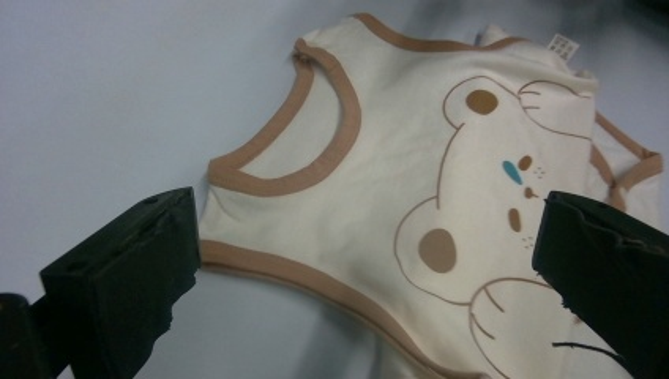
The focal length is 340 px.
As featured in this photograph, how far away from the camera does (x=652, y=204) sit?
216mm

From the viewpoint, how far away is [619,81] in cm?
26.8

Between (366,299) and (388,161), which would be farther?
(388,161)

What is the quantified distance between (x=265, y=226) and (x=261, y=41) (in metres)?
0.147

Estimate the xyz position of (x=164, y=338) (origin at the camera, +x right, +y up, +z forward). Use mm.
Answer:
(-82, -72, 164)

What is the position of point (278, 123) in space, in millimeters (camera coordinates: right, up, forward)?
(-36, 43, 223)

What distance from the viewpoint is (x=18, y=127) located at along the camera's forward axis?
208 millimetres

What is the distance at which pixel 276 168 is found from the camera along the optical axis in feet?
0.686

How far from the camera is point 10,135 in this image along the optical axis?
8.08 inches

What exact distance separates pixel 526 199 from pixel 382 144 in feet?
0.305

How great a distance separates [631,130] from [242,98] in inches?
10.97

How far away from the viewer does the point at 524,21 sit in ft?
0.955

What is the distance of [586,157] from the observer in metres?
0.227

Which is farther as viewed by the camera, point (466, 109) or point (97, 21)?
point (97, 21)

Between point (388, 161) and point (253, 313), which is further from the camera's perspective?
point (388, 161)

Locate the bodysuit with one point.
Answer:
[395, 182]

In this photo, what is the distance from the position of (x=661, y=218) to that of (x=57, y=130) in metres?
0.381

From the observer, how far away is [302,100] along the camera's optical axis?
0.765 ft
